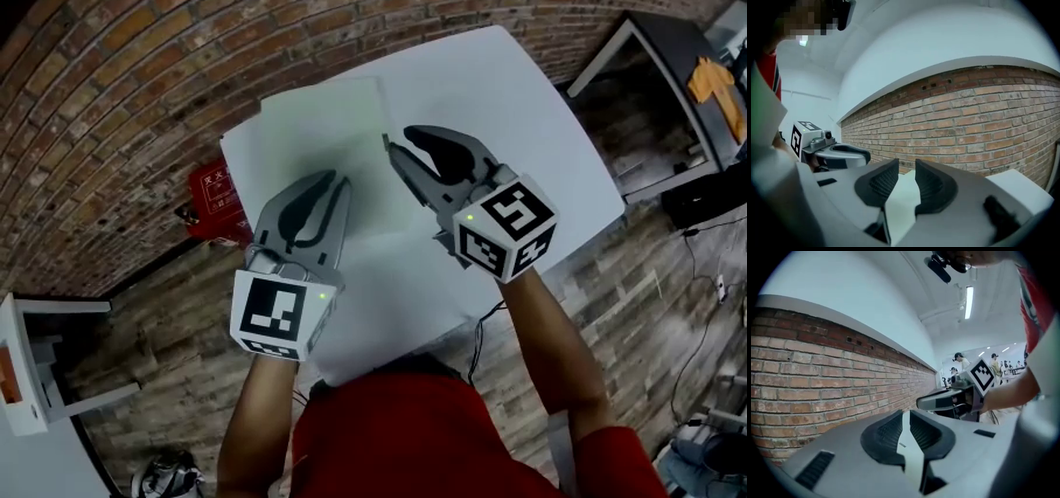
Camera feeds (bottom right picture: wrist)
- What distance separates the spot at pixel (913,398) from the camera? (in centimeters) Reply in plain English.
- Looks like 106.8cm.
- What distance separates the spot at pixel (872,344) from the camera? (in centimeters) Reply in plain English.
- Looks like 57.4cm.
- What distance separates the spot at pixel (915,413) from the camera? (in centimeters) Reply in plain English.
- Looks like 9.3cm.
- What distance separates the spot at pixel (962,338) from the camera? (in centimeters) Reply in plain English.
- Looks like 251.0cm.
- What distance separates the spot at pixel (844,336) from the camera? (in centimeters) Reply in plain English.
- Looks like 37.3cm.
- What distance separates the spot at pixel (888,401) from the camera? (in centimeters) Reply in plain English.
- Looks like 64.3cm.
